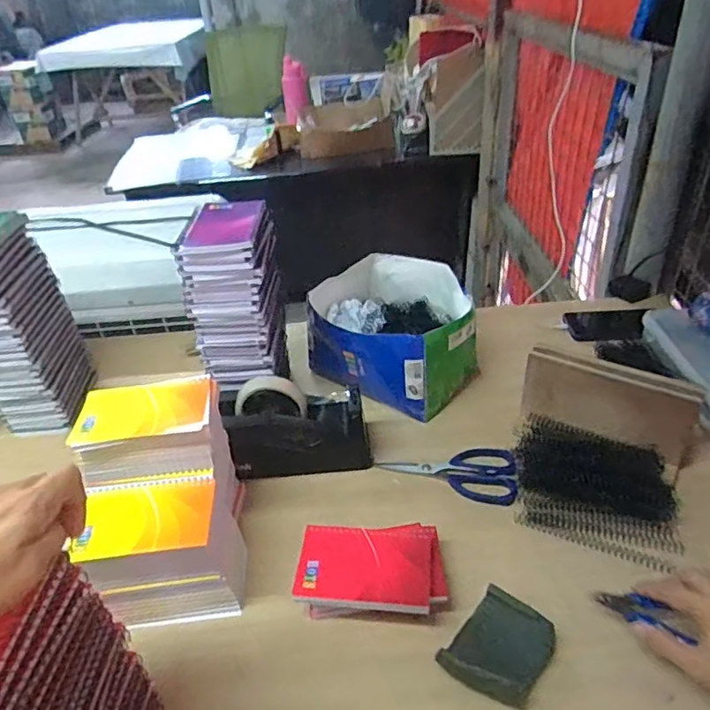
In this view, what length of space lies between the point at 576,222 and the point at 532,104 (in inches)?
19.51

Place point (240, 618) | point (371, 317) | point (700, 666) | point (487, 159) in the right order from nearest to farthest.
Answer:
point (700, 666)
point (240, 618)
point (371, 317)
point (487, 159)

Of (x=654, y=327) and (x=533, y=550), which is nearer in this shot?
(x=533, y=550)

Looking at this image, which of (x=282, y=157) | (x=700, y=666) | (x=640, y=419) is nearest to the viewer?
(x=700, y=666)

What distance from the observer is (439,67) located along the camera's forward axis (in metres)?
2.184

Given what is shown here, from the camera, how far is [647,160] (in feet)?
3.135

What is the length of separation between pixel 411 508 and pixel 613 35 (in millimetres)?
1015

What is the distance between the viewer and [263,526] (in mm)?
672

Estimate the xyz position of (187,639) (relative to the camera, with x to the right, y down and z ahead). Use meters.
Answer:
(-0.163, 0.278, 0.544)

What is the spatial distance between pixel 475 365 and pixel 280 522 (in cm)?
39.9

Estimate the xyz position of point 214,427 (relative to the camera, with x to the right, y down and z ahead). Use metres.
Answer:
(-0.148, 0.076, 0.585)

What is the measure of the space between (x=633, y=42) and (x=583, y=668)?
1064mm

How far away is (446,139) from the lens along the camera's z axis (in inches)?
91.68

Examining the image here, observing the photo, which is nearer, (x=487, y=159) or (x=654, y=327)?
(x=654, y=327)

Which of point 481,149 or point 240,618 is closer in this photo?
point 240,618

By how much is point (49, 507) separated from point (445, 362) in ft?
1.799

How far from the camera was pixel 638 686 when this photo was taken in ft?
1.651

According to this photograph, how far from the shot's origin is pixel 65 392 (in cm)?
84.6

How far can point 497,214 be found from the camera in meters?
2.212

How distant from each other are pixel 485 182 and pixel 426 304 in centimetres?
151.1

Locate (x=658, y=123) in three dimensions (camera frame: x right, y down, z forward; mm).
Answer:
(508, -388, 934)

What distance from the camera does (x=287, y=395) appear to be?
0.708 m

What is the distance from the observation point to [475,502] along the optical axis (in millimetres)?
670
